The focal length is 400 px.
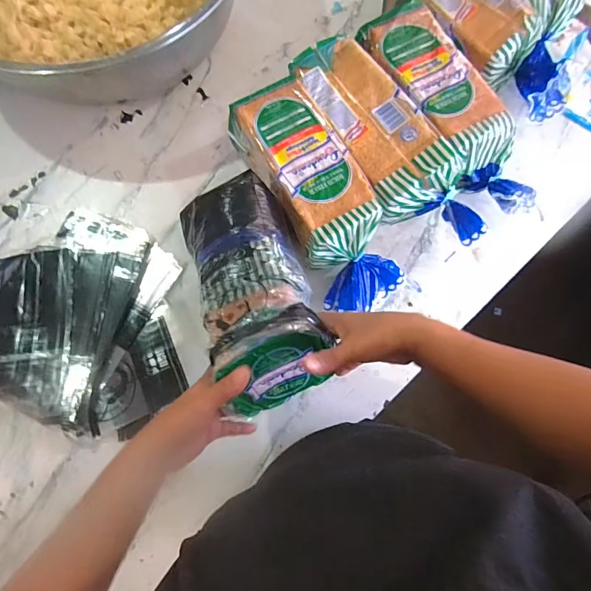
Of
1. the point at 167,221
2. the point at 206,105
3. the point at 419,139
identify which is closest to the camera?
the point at 419,139

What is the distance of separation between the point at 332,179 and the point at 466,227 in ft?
0.654

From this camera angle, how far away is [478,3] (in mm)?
619

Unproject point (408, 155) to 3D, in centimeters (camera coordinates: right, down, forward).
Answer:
(15.7, -19.5, 55.1)

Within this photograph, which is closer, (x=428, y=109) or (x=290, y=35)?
(x=428, y=109)

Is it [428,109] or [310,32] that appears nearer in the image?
[428,109]

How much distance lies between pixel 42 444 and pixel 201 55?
67.0 centimetres

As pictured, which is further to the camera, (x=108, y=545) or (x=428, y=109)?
(x=428, y=109)

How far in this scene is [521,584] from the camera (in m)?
0.162

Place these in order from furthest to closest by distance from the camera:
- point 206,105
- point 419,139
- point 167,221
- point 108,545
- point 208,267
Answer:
1. point 206,105
2. point 167,221
3. point 419,139
4. point 208,267
5. point 108,545

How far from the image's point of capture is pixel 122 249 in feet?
2.014

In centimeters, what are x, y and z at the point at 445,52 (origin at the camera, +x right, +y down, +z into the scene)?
(22.5, -36.4, 59.4)

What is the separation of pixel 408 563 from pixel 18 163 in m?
0.786

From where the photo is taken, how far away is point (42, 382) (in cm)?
54.6

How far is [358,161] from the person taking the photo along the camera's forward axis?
0.560 meters

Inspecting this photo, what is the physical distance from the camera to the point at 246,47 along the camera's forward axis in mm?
727

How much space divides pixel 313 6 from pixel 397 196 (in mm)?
479

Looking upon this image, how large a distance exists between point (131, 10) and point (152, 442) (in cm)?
64.9

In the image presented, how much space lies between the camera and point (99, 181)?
65.3 centimetres

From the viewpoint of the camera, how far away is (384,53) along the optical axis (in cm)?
59.7

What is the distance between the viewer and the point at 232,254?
49.8 centimetres

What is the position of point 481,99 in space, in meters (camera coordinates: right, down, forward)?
(0.271, -0.285, 0.576)

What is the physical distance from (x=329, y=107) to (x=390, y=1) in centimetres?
27.4
